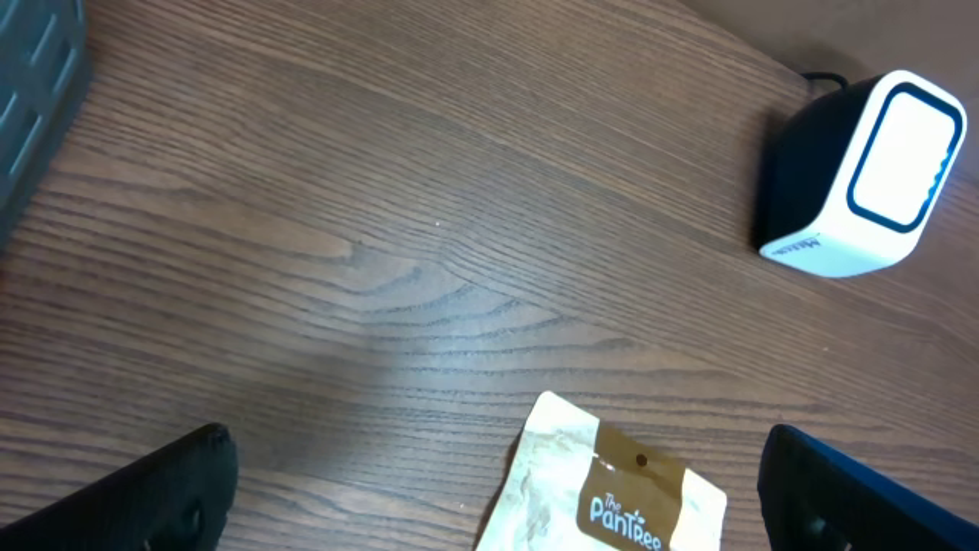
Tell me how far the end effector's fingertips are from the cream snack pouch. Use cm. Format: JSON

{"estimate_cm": 22.1}

